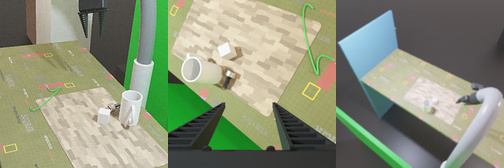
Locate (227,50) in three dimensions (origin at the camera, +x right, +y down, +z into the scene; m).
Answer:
(-0.069, -0.096, 0.387)

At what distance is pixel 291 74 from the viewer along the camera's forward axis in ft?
1.179

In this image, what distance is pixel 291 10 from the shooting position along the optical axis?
37.2 centimetres

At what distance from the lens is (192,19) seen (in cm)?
49.5

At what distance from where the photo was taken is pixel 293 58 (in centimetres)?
36.0

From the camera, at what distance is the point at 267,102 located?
377 mm

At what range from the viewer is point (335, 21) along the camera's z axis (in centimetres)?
33.2

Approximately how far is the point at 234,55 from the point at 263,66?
3.74 inches

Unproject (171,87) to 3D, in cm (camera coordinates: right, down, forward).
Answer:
(-66.9, 2.7, 114.4)

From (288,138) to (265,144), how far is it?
31.8 cm

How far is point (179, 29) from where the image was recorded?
51.8cm

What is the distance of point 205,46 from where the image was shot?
1.529 feet

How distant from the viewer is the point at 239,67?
0.416 metres

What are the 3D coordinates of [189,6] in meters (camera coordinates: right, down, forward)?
(-0.229, -0.285, 0.507)

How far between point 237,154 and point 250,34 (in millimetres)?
389

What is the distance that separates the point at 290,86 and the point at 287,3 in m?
0.229
